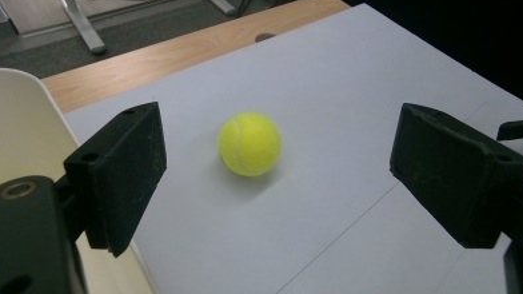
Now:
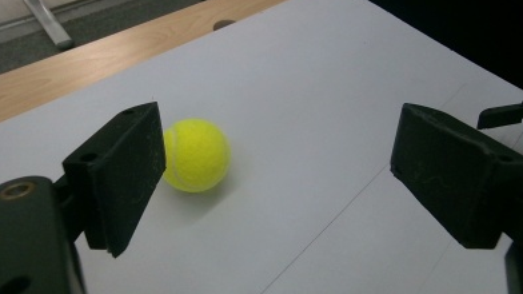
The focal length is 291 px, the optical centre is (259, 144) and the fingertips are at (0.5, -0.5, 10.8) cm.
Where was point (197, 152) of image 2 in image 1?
[258, 139]
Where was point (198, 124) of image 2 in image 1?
[257, 116]
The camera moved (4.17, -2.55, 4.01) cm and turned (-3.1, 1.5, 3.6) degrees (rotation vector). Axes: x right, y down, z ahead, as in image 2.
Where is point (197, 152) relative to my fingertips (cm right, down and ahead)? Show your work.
In image 1: (258, 139)
Lens distortion: small
With the camera's turn undone = (258, 139) rotated by (3.1, -1.5, -3.6) degrees = (250, 124)
Disparity in x = 250 - 197 = 53 px
Pixels from centre = 250 - 259 = -9 px
Depth = (focal length × move right - pixels from centre × move ahead) / disparity = (291 × 4.17 - (-9) × 4.01) / 53 = (1213.47 - (-36.09)) / 53 = 1249.56 / 53 = 23.6 cm
Right of the camera = (x - centre x) × depth / focal length = (197 - 259) × 23.6 / 291 = -5.0 cm
Down from the camera = (y - centre y) × depth / focal length = (152 - 144) × 23.6 / 291 = 0.6 cm
Offset = (right, down, depth) - fingertips = (-5.0, 0.6, 23.6) - (0.5, -0.5, 10.8) = (-5.5, 1.1, 12.8) cm
If I closed now, would that point be between the fingertips? no
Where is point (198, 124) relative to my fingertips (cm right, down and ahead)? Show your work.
In image 1: (257, 116)
Lens distortion: small
With the camera's turn undone = (257, 116) rotated by (3.1, -1.5, -3.6) degrees = (247, 100)
Disparity in x = 247 - 198 = 49 px
Pixels from centre = 247 - 259 = -12 px
Depth = (focal length × move right - pixels from centre × move ahead) / disparity = (291 × 4.17 - (-12) × 4.01) / 49 = (1213.47 - (-48.12)) / 49 = 1261.59 / 49 = 25.7 cm
Right of the camera = (x - centre x) × depth / focal length = (198 - 259) × 25.7 / 291 = -5.4 cm
Down from the camera = (y - centre y) × depth / focal length = (124 - 144) × 25.7 / 291 = -1.8 cm
Offset = (right, down, depth) - fingertips = (-5.4, -1.8, 25.7) - (0.5, -0.5, 10.8) = (-5.9, -1.3, 14.9) cm
If I closed now, would that point be between the fingertips? no
